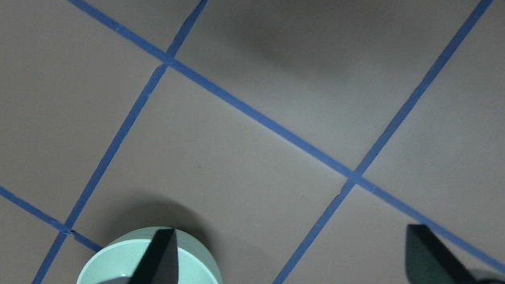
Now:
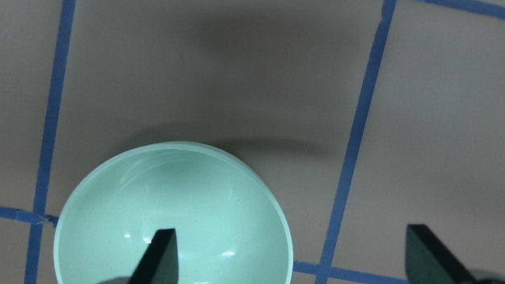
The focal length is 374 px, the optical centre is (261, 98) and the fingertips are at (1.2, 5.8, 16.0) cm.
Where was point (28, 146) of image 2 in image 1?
[76, 183]
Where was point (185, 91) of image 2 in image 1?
[194, 186]
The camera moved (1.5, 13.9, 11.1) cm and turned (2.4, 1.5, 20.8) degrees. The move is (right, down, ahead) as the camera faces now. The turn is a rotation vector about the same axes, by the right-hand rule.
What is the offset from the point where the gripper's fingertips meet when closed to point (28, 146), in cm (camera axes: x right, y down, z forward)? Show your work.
Match in image 1: (76, 183)
Lens distortion: small
Without the rotation = (76, 183) rotated by (-2.4, -1.5, -20.8) degrees = (108, 264)
Shift in y = 264 - 146 = 118 px
Pixels from centre = 264 - 98 = 166 px
Depth = (focal length * move down - pixels from centre * move ahead) / shift = (374 * 13.9 - 166 * 11.1) / 118 = (5198.6 - 1842.6) / 118 = 3356 / 118 = 28.4 cm
Right of the camera = (x - centre x) * depth / focal length = (28 - 261) * 28.4 / 374 = -17.7 cm
Down from the camera = (y - centre y) * depth / focal length = (146 - 98) * 28.4 / 374 = 3.6 cm
From the fingertips = (right, down, depth) - fingertips = (-17.7, 3.6, 28.4) - (1.2, 5.8, 16.0) = (-18.9, -2.2, 12.4) cm
Would the fingertips close on that exact spot? no
